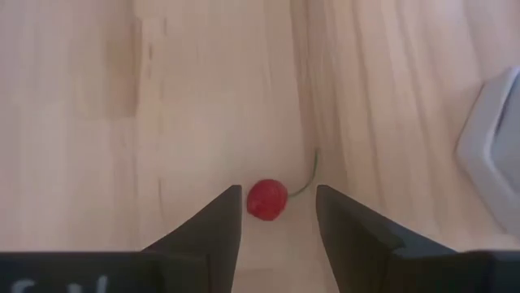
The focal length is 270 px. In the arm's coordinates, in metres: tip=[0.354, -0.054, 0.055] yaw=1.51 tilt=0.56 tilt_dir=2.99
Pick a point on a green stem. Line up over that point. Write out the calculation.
Green stem: at (296, 194)
Spot straight below the gripper: (270, 195)
Error right in the picture ≈ 0.020 m
Error up in the picture ≈ 0.001 m
Picture right, in the arm's axes = (cos(yaw), sin(yaw)) = (cos(1.51), sin(1.51)) = (0.061, 0.998)
Picture up, in the arm's axes = (-sin(yaw), cos(yaw)) = (-0.998, 0.061)
Move = error right × picture right + error up × picture up = 0.020 × (0.061, 0.998) + 0.001 × (-0.998, 0.061) = (0.000, 0.020) m
New position = tip + move = (0.354, -0.054) + (0.000, 0.020) = (0.354, -0.034) m
Length of the move = √(0.000² + 0.020²) = 0.02000 m
Lined up before the move (within 0.02 m)? 0.02000 ≥ 0.02, so no
